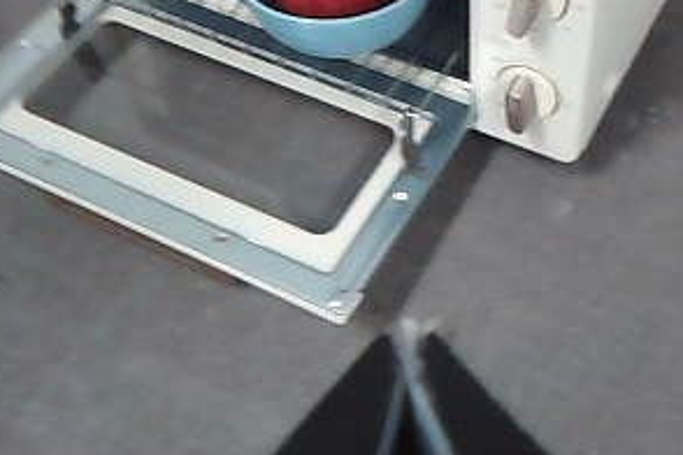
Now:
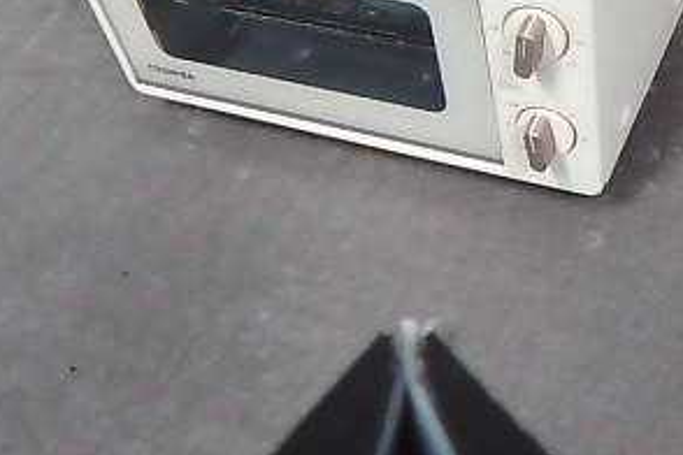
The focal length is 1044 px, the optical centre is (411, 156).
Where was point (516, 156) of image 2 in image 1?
[494, 113]
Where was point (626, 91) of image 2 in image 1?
[615, 58]
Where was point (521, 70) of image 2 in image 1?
[514, 28]
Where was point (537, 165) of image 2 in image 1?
[515, 126]
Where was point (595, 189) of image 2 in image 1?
[571, 156]
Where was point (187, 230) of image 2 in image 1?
[134, 144]
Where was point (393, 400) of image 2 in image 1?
on the gripper
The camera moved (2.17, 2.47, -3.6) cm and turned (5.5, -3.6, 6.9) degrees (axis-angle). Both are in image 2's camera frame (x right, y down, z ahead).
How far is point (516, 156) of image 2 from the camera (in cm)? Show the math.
Match in image 1: (494, 113)
Lens distortion: small
Corrected for the turn = (494, 113) rotated by (-5.5, 3.6, -6.9) degrees = (561, 199)
Shift in x = 561 − 516 = 45 px
Pixels from centre = 561 − 411 = 150 px
Depth = (focal length × move right − pixels from centre × move ahead) / shift = (1044 × 2.17 − 150 × (-3.6)) / 45 = (2265.48 − (-540)) / 45 = 2805.48 / 45 = 62.3 cm
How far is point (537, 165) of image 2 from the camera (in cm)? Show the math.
Match in image 1: (515, 126)
Lens distortion: small
Corrected for the turn = (515, 126) rotated by (-5.5, 3.6, -6.9) degrees = (583, 210)
Shift in x = 583 − 537 = 46 px
Pixels from centre = 583 − 411 = 172 px
Depth = (focal length × move right − pixels from centre × move ahead) / shift = (1044 × 2.17 − 172 × (-3.6)) / 46 = (2265.48 − (-619.2)) / 46 = 2884.68 / 46 = 62.7 cm
